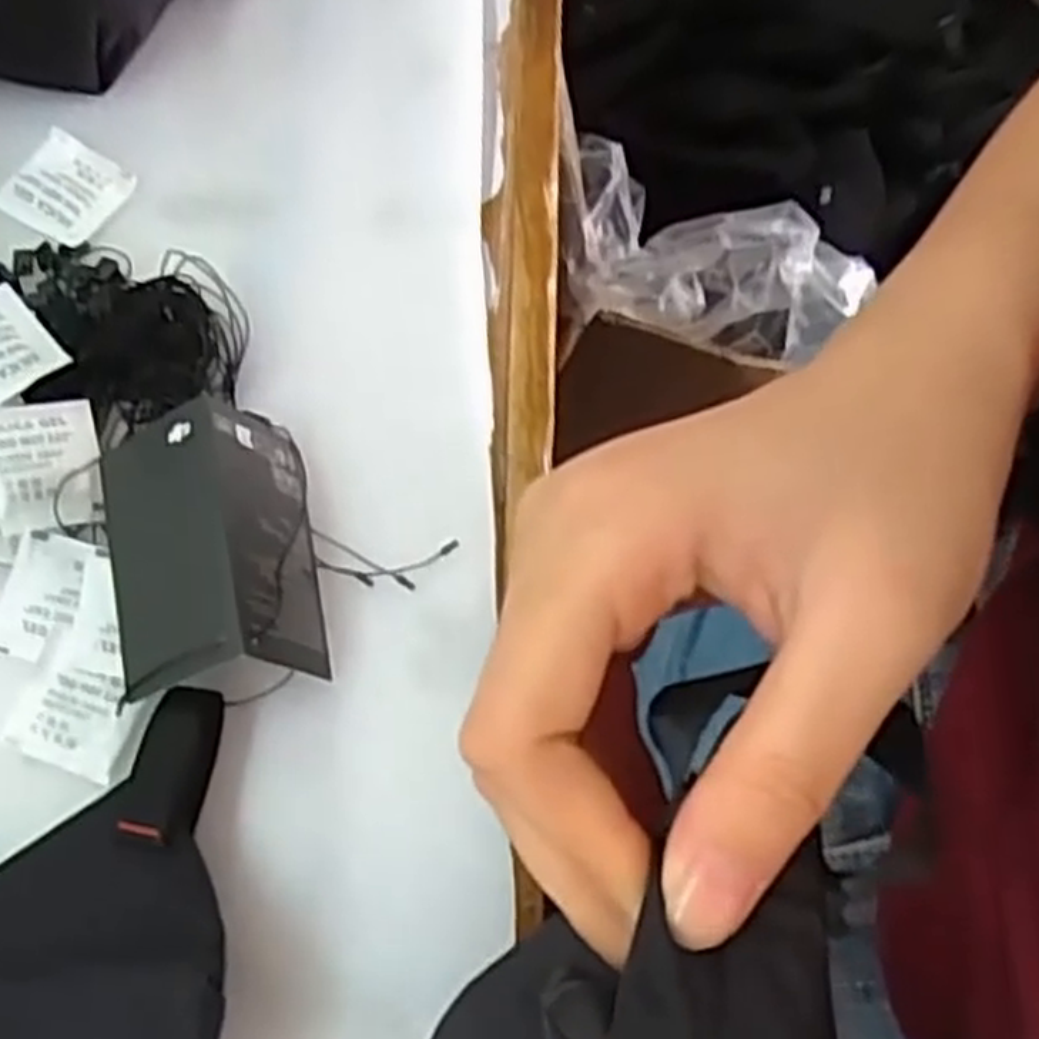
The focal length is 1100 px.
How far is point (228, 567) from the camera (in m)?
0.331
